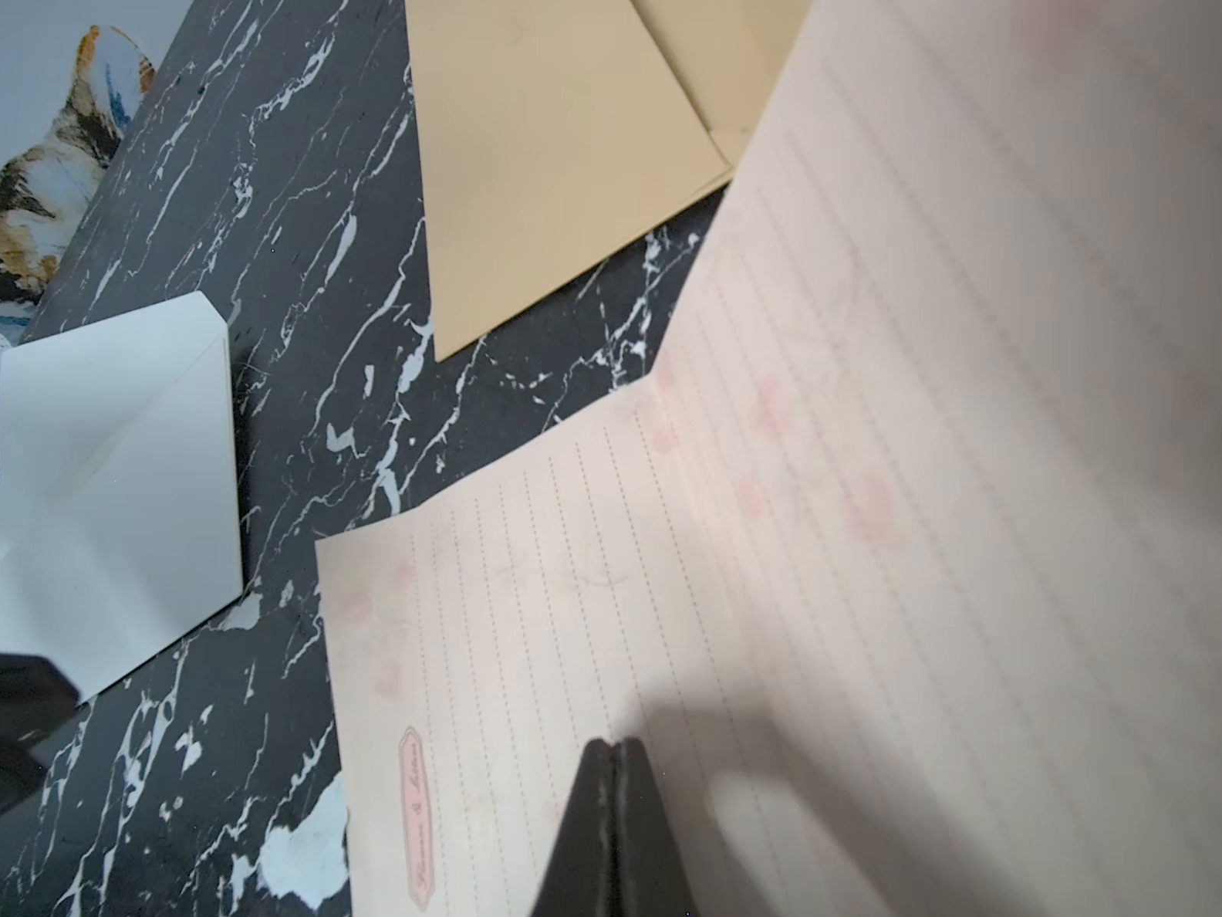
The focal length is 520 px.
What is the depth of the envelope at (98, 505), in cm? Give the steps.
True size ≈ 14.2 cm
Edge pixels: (87, 325), (110, 684)
Apparent size = √((110 - 87)² + (684 - 325)²) = 360 px
Depth = focal length × true size / apparent size = 520 × 14.2 / 360 = 20.5 cm
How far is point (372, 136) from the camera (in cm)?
20.7
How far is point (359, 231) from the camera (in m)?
0.194
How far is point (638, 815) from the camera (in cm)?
7.3
